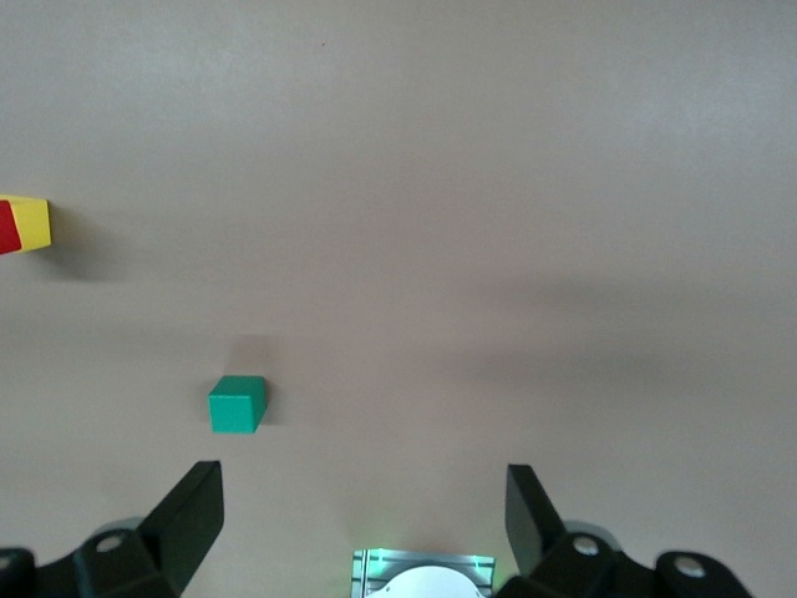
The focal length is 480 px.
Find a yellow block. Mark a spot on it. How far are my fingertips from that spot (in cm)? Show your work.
Where the fingertips would meet: pixel (369, 476), depth ≈ 16.4 cm
Yellow block: pixel (31, 214), depth ≈ 49.2 cm
Ahead = object depth − fingertip depth = 49.2 − 16.4 = 32.8 cm
Right of the fingertips ≈ -37.1 cm
Down from the fingertips ≈ -14.9 cm
Straight-line distance = √(ahead² + right² + down²) = √(32.8² + (-37.1)² + (-14.9)²) = 51.7 cm
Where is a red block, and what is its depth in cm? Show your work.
Location: (9, 236)
Opposite edges: (11, 209), (11, 252)
Size in pixels = 252 − 209 = 43 px
True size ≈ 4.1 cm
Distance = focal length × true size / size in pixels = 480 × 4.1 / 43 = 45.8 cm
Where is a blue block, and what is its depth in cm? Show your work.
Location: (237, 401)
Opposite edges: (208, 404), (265, 404)
Size in pixels = 265 − 208 = 57 px
True size ≈ 6.5 cm
Distance = focal length × true size / size in pixels = 480 × 6.5 / 57 = 54.7 cm
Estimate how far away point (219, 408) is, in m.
0.533
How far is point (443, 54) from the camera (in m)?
0.473
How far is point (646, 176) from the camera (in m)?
0.508
